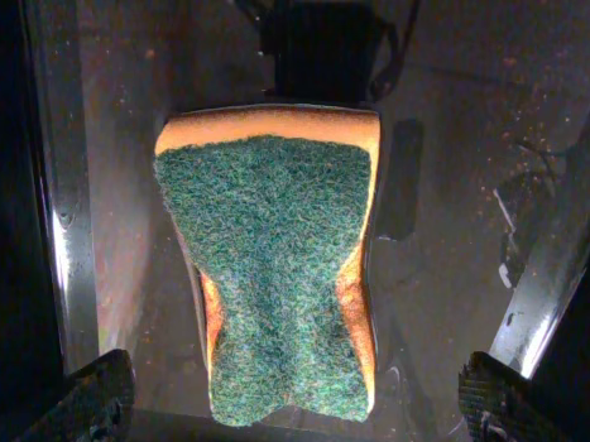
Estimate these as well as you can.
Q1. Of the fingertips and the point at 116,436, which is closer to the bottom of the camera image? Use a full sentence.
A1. The point at 116,436 is closer to the bottom edge than the fingertips.

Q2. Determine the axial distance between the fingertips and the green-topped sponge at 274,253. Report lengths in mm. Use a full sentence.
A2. The fingertips would come level with the green-topped sponge at 274,253 after a forward move of 15 mm.

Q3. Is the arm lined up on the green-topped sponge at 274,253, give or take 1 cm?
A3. No.

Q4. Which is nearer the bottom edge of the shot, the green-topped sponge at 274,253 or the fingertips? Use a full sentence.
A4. The fingertips are closer to the bottom edge than the green-topped sponge at 274,253.

